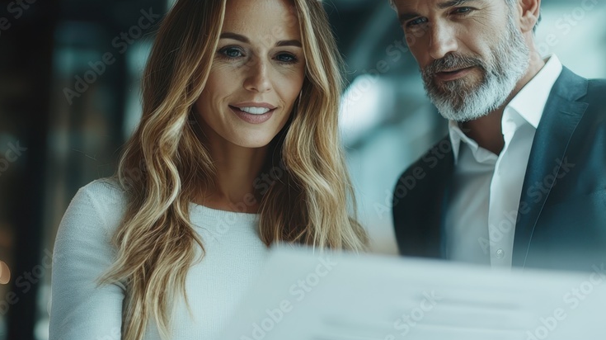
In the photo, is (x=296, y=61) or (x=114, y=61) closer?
(x=296, y=61)

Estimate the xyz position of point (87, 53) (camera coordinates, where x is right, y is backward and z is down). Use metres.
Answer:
(-0.89, -2.71, -0.48)

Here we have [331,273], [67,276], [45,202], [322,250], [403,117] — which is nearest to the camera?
[331,273]

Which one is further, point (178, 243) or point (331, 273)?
point (178, 243)

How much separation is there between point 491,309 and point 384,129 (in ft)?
8.72

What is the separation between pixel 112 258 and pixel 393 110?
225cm

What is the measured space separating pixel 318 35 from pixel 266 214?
0.43 meters

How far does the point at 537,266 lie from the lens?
1383mm

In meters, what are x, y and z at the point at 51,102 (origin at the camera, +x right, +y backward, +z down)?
(-1.00, -2.63, -0.27)

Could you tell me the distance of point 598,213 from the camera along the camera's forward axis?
1.36 metres

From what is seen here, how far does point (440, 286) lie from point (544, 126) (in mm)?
940

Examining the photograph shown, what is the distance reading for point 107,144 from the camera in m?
2.82

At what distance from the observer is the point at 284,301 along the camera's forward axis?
0.64 metres

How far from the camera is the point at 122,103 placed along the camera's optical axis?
112 inches

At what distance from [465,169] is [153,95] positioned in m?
0.81

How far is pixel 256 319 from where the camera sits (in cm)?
65

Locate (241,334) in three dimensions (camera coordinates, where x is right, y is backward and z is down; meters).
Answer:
(-0.06, -0.66, 0.17)

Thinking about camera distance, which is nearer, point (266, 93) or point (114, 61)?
point (266, 93)

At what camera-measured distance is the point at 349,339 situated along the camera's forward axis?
687 mm

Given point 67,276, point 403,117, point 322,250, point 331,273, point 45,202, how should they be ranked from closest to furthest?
point 331,273 → point 67,276 → point 322,250 → point 45,202 → point 403,117

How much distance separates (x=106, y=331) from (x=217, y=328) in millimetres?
222

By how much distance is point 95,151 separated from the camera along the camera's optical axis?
9.16ft

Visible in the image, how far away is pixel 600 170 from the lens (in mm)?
1393
